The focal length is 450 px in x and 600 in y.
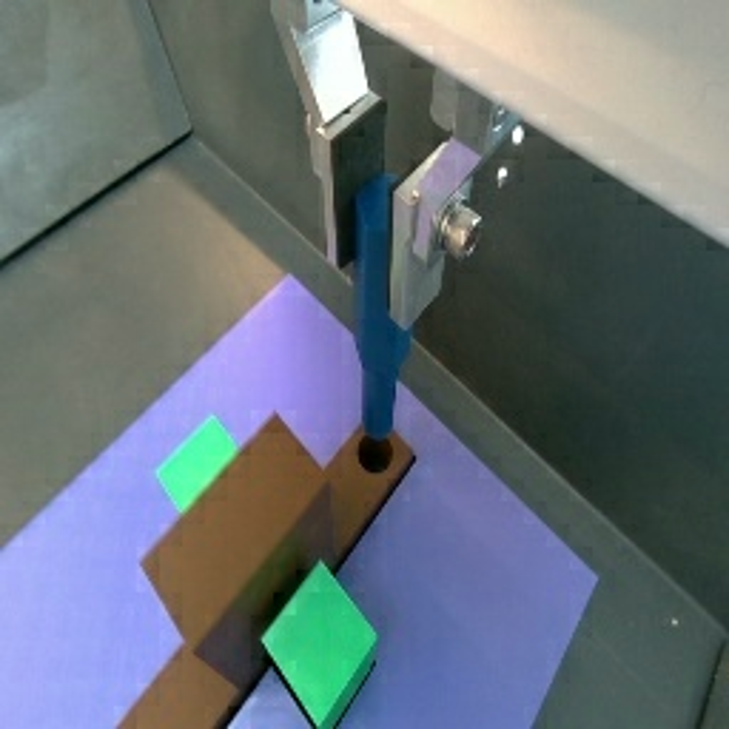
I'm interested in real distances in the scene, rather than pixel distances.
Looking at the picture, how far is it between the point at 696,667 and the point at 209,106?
497 mm

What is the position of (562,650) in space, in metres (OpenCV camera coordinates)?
(0.097, 0.101, 0.207)

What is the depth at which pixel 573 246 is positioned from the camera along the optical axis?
0.252 metres

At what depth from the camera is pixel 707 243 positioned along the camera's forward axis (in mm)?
210

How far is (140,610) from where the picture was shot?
21.2cm

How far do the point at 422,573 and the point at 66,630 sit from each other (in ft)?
0.562

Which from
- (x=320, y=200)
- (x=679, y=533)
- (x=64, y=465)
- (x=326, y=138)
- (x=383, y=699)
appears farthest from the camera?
(x=320, y=200)

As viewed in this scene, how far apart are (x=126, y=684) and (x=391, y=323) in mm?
171

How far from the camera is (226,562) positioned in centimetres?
14.6

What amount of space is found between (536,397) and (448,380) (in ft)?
0.215

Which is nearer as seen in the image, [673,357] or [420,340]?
[673,357]

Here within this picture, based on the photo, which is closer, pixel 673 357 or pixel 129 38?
pixel 673 357

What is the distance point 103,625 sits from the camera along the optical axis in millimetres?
209

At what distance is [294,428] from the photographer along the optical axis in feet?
0.842

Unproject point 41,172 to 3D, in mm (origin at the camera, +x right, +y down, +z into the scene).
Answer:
(-282, -129, 393)

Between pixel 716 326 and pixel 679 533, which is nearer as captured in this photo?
pixel 716 326

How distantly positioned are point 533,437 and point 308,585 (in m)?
0.203

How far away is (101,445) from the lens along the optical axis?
30.8 centimetres

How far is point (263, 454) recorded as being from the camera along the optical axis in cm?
16.3

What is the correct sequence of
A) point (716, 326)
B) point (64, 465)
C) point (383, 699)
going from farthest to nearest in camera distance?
point (64, 465)
point (716, 326)
point (383, 699)

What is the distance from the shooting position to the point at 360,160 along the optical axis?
0.447 feet

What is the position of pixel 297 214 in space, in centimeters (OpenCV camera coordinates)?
(-5.2, -10.0, 39.6)

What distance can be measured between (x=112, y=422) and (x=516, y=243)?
29.0 centimetres
